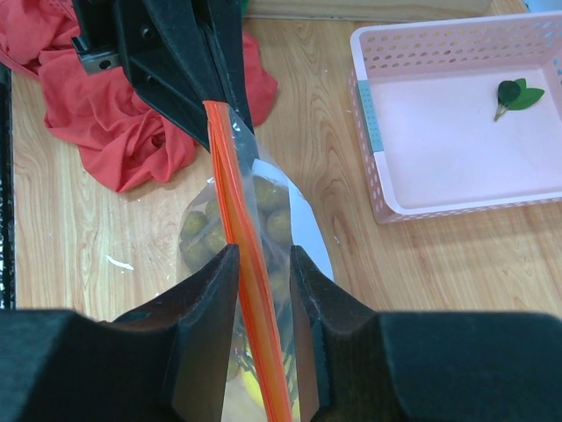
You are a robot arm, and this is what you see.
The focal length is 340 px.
Q: What distance separates the spot at <399, 177> from the camera?
A: The depth is 40.9cm.
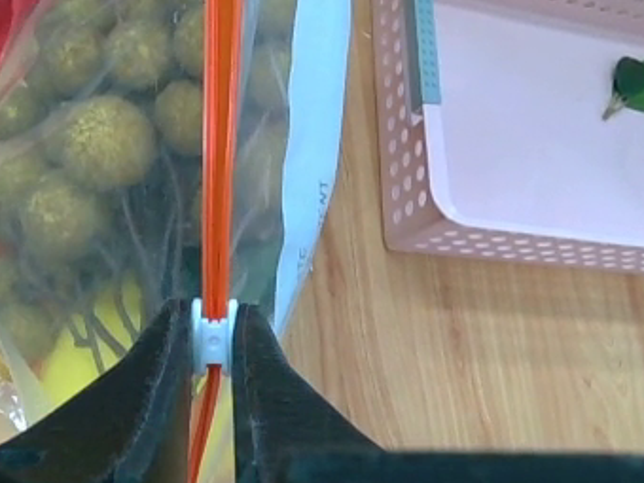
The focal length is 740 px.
Q: What distance separates the spot at <214, 213> from the camera?
A: The depth is 14.2cm.
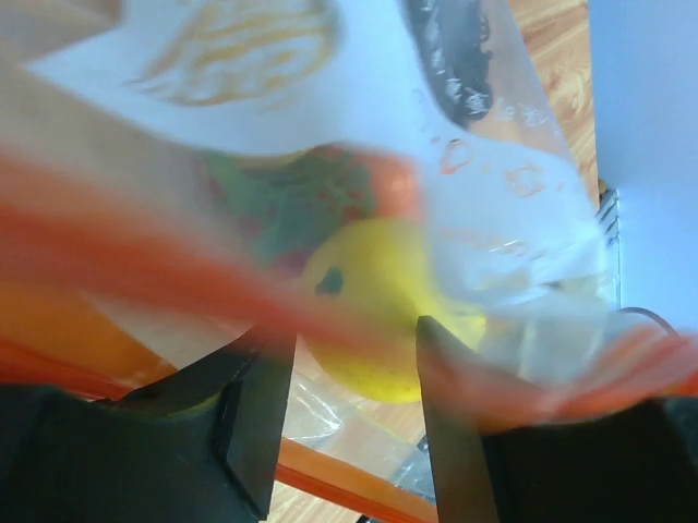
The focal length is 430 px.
Q: What distance separates the spot at <538, 19> from the camera?
A: The depth is 39.8cm.
